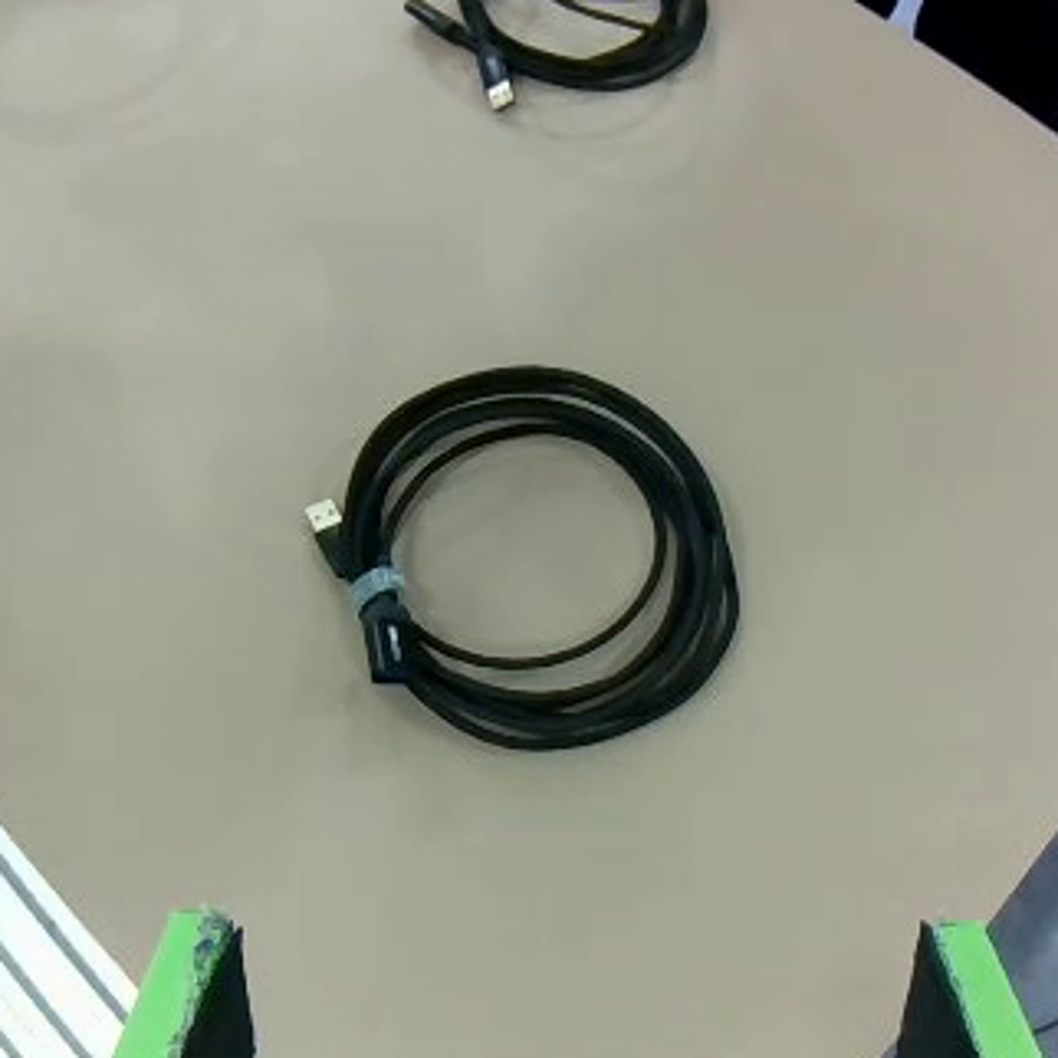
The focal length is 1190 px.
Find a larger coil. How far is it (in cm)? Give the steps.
Position in the image: (537, 556)
Endpoints: (364, 626), (712, 489)
Apparent size = sqrt((712 - 364)**2 + (626 - 489)**2) = 374 px
True size ~ 14.8 cm
Depth = focal length * true size / apparent size = 1190 * 14.8 / 374 = 47.1 cm
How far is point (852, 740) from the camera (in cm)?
44.7
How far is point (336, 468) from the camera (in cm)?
48.9
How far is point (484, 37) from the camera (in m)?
0.56
